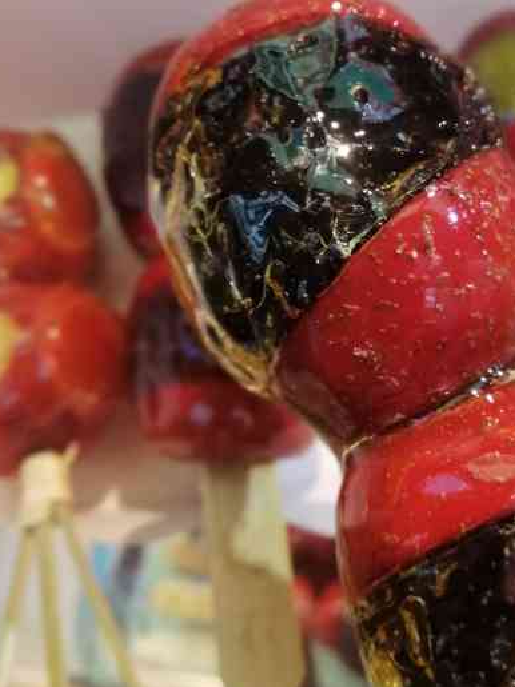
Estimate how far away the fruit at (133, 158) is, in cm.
22.7
